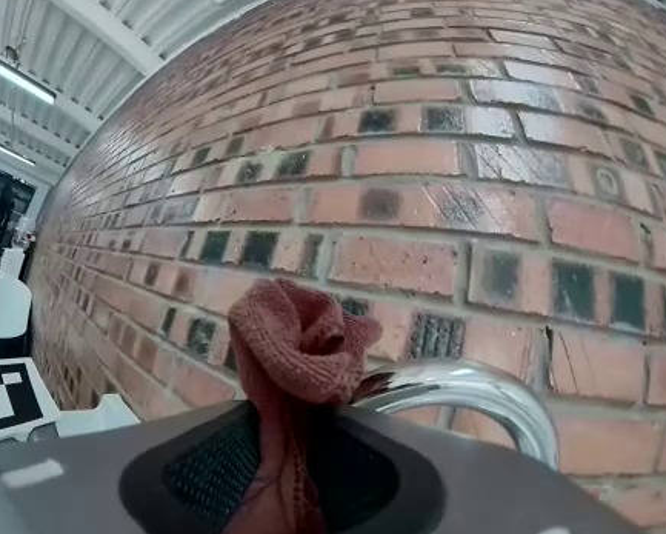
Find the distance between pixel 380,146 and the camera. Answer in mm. Approximately 260 mm
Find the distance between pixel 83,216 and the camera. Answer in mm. Approximately 642 mm
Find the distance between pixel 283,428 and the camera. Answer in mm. Approximately 85 mm
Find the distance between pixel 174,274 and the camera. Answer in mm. Approximately 302 mm
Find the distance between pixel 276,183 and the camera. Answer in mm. Approximately 291 mm
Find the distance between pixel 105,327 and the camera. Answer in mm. Approximately 336 mm
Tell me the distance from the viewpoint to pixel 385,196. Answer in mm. Approximately 238 mm
